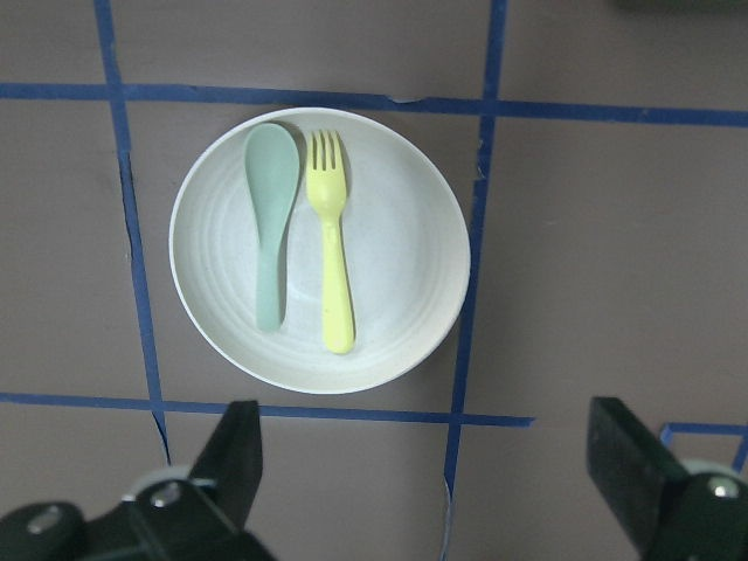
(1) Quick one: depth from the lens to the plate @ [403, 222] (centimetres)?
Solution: ~37.6cm.
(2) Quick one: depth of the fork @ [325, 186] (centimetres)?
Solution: ~35.1cm.
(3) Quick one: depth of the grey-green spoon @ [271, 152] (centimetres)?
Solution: ~34.2cm.
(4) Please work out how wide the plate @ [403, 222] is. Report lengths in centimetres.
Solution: ~19.6cm.
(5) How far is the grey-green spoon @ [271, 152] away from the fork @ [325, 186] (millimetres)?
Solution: ~39mm.
